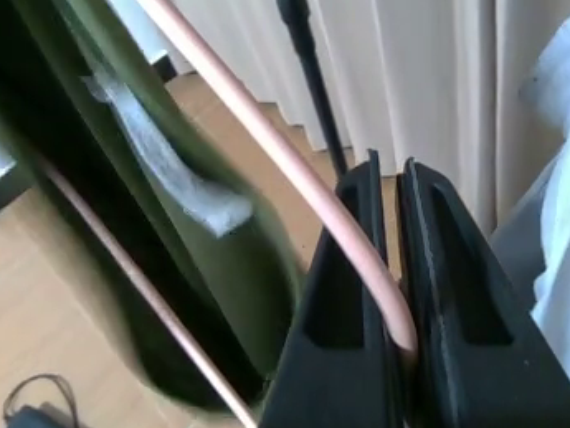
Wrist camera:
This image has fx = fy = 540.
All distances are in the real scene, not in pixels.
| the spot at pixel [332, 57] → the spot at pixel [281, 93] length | 304mm |
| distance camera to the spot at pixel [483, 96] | 788mm |
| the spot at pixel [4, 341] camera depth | 1503mm |
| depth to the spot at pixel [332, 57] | 1036mm |
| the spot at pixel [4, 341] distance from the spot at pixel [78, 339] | 227mm |
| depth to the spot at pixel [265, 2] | 1050mm |
